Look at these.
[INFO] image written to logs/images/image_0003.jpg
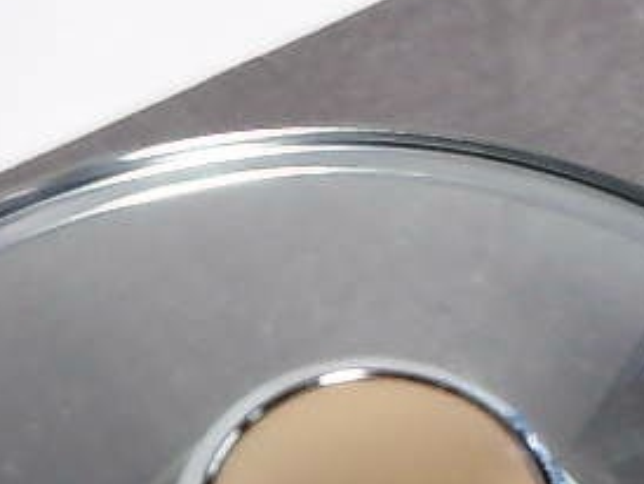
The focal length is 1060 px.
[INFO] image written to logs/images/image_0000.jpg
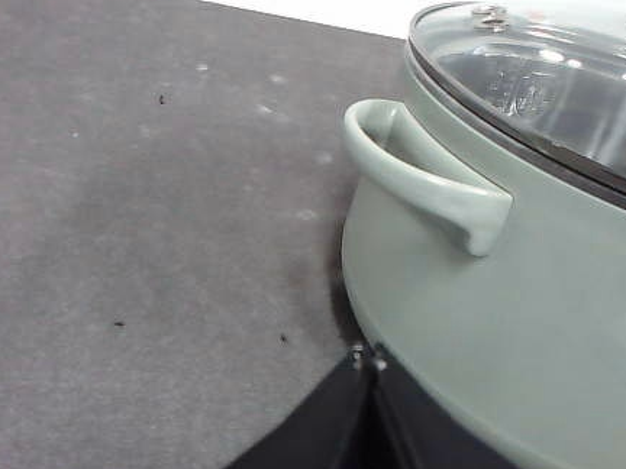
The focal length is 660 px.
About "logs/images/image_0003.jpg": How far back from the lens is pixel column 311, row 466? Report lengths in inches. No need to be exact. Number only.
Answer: 4
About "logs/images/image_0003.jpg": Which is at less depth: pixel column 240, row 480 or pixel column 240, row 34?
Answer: pixel column 240, row 480
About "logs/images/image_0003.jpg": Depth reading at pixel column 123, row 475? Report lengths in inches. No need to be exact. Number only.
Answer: 23
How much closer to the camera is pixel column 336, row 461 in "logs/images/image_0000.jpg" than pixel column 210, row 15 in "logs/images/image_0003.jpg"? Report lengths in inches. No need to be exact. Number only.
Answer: 30
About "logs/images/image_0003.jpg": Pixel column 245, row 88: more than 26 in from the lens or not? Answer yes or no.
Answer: Yes
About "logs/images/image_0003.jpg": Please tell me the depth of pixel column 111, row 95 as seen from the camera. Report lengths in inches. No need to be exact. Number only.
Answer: 33
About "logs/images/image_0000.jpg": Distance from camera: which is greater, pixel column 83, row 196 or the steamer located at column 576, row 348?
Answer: pixel column 83, row 196
